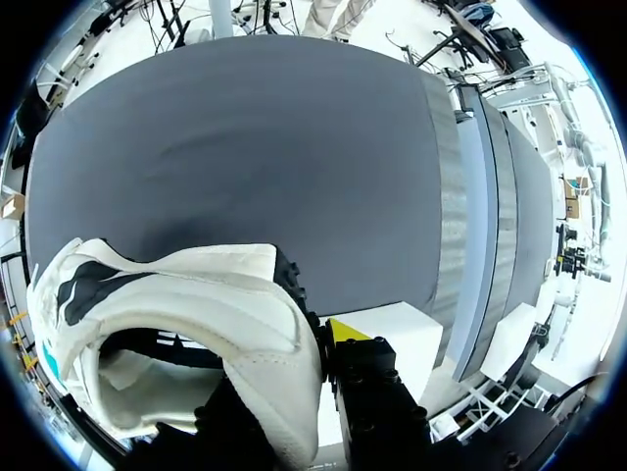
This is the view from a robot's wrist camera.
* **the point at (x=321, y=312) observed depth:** 40.9 centimeters
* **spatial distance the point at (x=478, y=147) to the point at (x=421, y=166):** 47.6 centimeters
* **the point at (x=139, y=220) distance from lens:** 31.0 centimeters
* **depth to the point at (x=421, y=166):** 42.6 centimeters
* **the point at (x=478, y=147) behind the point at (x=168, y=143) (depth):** 26.2 centimeters
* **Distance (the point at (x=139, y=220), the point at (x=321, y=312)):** 42.6 centimeters
